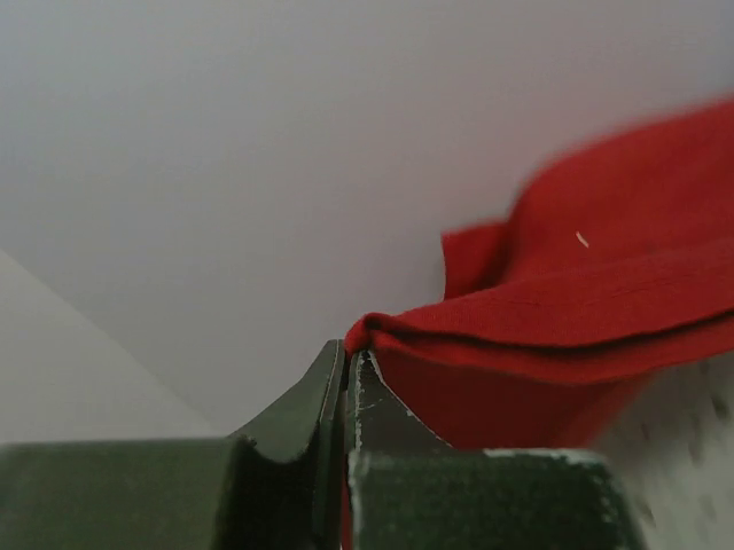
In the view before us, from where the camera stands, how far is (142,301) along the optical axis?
522 millimetres

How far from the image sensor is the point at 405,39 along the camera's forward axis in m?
0.419

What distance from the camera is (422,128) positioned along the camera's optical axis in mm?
450

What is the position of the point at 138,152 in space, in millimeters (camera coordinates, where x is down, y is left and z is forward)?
(-130, 245, 459)

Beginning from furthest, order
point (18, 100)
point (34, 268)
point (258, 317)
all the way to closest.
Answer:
point (258, 317), point (34, 268), point (18, 100)

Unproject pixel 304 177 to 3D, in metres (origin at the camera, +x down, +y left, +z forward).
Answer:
(-0.117, 0.080, 0.513)

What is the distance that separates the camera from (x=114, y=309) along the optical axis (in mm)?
515

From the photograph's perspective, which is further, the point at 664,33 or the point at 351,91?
the point at 351,91

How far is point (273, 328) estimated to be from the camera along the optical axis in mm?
592

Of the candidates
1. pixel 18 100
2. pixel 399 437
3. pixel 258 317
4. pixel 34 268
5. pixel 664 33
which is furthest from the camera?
pixel 258 317

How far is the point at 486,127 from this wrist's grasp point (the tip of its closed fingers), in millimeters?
351

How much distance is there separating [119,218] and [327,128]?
0.243 meters

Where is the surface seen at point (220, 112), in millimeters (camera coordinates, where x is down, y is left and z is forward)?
(-175, 162, 469)

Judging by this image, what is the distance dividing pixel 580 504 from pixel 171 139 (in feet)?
1.688

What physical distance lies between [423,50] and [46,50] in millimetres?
344

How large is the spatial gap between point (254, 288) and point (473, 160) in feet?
0.994

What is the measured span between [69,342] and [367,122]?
1.259 ft

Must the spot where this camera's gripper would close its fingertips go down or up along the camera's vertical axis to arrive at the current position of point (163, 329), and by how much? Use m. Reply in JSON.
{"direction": "down", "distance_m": 0.038}

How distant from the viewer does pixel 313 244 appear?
0.549 m

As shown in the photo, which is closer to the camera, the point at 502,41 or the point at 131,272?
the point at 502,41

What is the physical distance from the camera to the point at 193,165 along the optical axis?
1.578 ft

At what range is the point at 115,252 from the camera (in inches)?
19.29

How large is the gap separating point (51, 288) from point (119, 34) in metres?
0.273

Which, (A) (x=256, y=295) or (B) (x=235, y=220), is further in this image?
(A) (x=256, y=295)

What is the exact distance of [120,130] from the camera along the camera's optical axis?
1.461 feet

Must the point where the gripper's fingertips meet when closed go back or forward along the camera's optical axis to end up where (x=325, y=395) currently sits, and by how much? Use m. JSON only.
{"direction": "back", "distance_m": 0.051}

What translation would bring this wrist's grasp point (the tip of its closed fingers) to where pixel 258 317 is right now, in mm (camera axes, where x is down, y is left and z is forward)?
(27, 142, 431)
